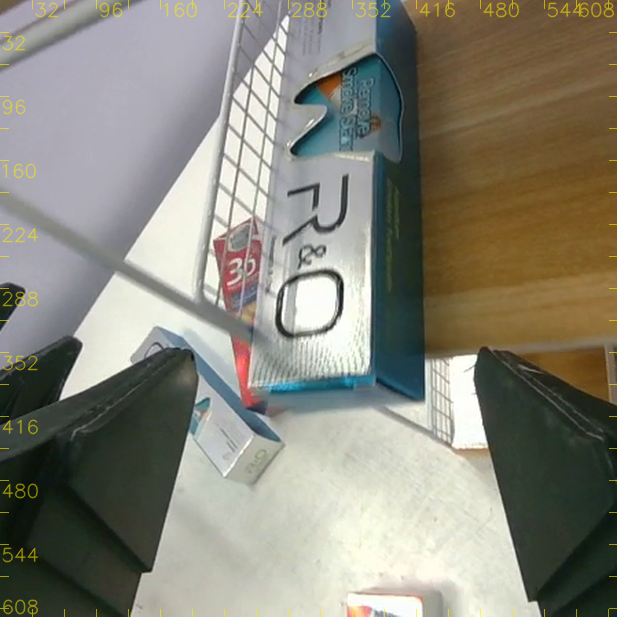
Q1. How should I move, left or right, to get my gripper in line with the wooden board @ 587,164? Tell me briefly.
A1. Right.

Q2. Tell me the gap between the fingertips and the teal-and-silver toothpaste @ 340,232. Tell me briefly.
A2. Roughly 2.0 inches.

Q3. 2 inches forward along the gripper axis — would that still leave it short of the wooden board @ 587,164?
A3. Yep.

